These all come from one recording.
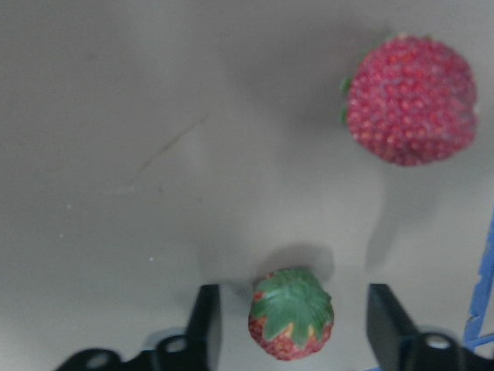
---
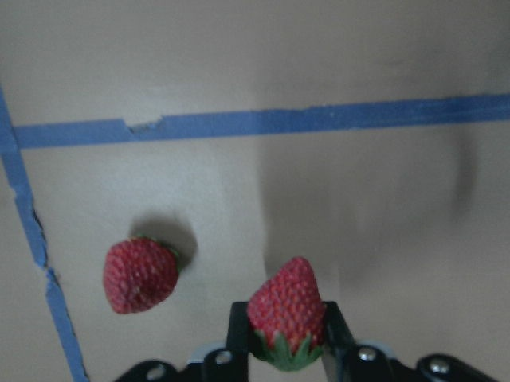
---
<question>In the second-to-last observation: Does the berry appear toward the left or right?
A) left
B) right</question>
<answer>B)</answer>
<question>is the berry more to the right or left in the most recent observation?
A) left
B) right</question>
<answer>A)</answer>
